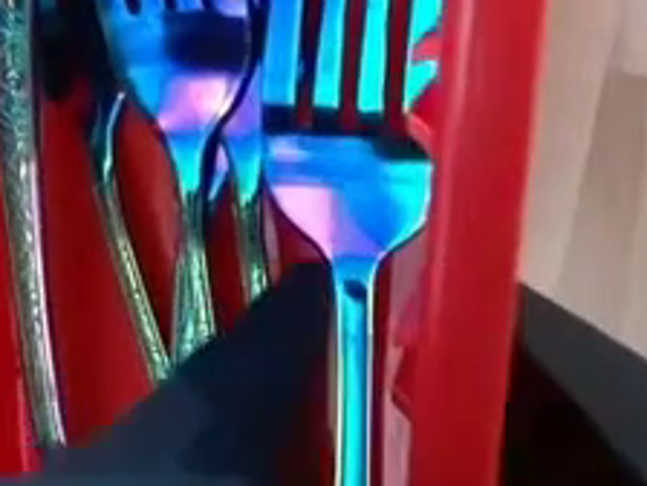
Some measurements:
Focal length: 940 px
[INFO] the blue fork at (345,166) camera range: 5.5 inches
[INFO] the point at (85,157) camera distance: 6.3 inches
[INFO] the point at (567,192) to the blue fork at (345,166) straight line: 1.6 inches
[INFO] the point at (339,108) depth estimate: 5.5 inches
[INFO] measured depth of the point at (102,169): 6.2 inches
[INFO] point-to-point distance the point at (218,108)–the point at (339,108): 0.8 inches
